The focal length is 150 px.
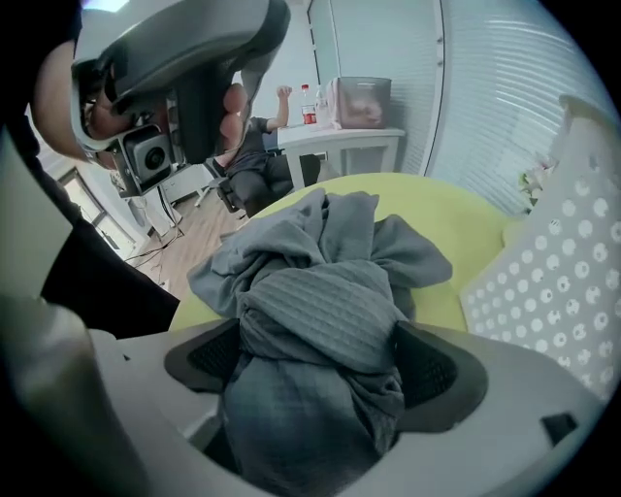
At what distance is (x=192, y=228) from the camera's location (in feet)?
5.223

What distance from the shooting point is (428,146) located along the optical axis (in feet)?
1.388

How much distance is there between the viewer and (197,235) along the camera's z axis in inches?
58.44

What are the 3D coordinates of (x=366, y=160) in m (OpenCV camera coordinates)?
(0.391, -0.643, 0.936)

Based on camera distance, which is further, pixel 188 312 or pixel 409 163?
pixel 409 163

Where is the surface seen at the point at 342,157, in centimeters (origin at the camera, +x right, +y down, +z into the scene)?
(29.2, -90.7, 130.4)

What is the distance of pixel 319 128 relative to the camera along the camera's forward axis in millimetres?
600

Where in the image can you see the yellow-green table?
[476, 238]

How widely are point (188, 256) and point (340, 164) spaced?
188.4cm

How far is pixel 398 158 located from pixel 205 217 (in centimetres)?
217.7

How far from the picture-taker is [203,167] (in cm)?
187.2

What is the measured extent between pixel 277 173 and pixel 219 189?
1.312ft

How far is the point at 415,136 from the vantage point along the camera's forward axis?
0.485m

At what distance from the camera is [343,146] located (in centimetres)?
56.2

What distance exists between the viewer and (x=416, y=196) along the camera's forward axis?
10.38 inches

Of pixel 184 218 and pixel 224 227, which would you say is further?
pixel 184 218

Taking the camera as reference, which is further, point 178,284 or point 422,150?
point 178,284

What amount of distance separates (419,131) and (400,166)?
230mm
